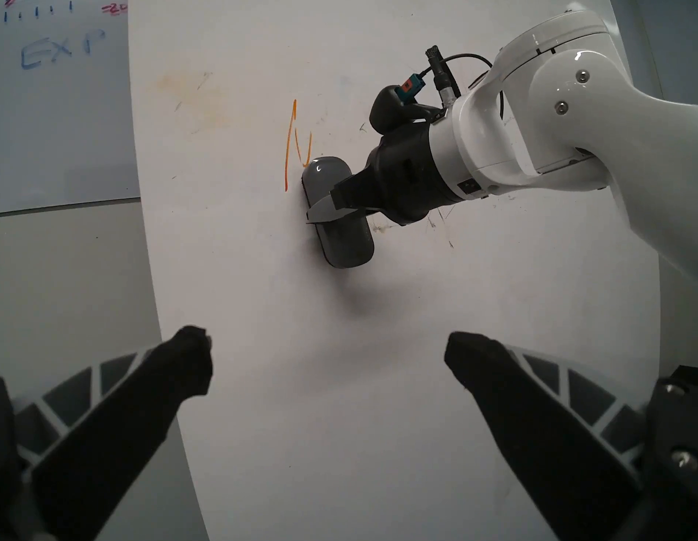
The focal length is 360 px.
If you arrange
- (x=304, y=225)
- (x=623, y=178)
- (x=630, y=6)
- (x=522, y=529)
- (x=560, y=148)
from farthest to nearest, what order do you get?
(x=630, y=6), (x=522, y=529), (x=304, y=225), (x=560, y=148), (x=623, y=178)

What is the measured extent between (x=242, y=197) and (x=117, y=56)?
828 millimetres

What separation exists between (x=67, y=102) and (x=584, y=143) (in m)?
1.082

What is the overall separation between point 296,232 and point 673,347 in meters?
2.260

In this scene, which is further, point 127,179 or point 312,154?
point 127,179

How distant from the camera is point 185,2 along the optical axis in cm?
32.5

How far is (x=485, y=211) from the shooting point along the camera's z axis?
549mm

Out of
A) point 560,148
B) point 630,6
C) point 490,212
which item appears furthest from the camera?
point 630,6

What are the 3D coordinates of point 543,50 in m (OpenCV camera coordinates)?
(0.116, -0.127, 0.188)

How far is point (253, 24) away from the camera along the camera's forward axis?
364 millimetres

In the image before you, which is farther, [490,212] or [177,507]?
[177,507]

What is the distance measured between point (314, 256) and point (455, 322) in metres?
0.244

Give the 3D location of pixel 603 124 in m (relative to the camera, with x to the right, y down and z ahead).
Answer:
(0.137, -0.076, 0.174)

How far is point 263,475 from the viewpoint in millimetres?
388

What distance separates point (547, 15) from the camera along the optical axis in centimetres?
63.3

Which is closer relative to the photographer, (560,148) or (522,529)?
(560,148)

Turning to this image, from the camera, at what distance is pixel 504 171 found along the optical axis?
247mm

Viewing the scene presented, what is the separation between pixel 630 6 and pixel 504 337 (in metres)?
2.236

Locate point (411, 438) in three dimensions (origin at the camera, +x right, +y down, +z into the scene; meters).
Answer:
(0.086, 0.231, 0.490)

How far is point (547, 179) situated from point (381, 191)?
12.9 cm

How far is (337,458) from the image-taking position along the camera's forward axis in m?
0.434

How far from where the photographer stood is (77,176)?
2.587 ft

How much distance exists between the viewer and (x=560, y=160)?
8.17 inches
